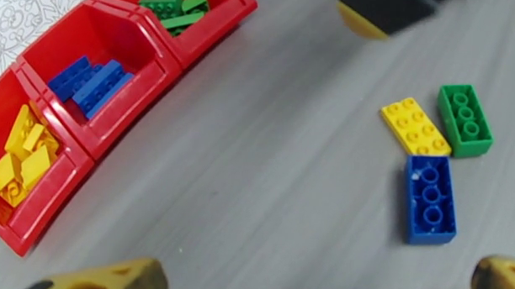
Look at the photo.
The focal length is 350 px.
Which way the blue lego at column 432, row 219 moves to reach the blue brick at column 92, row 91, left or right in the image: left.
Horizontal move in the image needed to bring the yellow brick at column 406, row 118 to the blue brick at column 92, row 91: left.
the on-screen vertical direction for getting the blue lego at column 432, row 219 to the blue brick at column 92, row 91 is up
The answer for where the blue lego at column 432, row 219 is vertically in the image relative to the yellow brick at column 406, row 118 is down.
